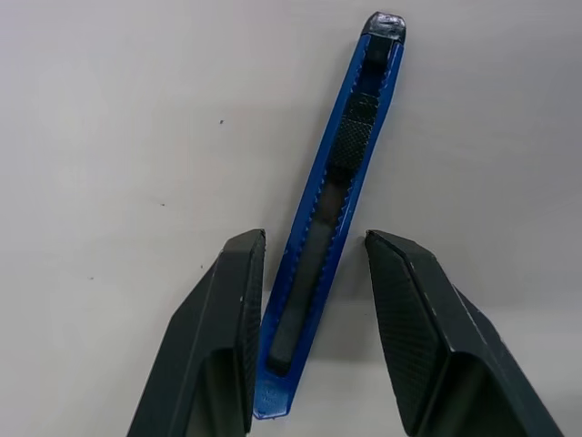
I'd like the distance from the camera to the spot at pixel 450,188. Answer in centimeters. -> 10.7 cm
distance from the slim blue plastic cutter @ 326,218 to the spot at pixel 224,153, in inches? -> 1.7 in
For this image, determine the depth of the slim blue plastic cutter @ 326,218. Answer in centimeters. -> 10.3 cm
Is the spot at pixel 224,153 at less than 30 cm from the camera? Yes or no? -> Yes
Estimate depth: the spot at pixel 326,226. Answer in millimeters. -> 103 mm
